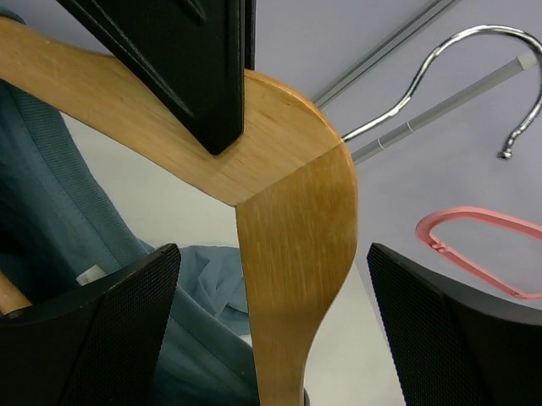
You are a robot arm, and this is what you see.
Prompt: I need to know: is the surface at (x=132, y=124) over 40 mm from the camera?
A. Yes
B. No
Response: A

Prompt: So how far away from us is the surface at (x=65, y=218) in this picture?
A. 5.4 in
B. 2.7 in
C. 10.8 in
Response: A

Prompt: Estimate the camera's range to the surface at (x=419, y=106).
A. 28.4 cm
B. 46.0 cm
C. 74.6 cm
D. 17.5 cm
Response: C

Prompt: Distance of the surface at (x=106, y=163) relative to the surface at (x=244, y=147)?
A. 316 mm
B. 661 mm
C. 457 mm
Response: C

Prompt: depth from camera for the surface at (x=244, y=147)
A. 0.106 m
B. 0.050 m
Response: A

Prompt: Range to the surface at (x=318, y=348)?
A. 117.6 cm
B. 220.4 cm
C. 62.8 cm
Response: C

